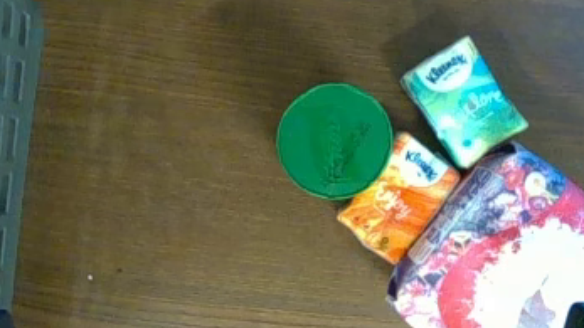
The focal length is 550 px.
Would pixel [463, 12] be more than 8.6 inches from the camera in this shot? yes
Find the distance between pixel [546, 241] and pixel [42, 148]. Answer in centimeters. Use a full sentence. The direct distance between pixel [546, 241] and pixel [42, 148] works out to 34.8 centimeters.
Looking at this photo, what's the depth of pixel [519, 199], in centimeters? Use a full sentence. From the viewpoint of this photo, pixel [519, 199] is 33.0 centimeters away.
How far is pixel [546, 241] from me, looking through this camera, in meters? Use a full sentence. From the viewpoint of this photo, pixel [546, 241] is 0.326 meters away.
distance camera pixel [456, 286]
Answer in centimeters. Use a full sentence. Along the camera's viewing axis, pixel [456, 286] is 33.1 centimeters out.
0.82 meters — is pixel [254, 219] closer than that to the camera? yes
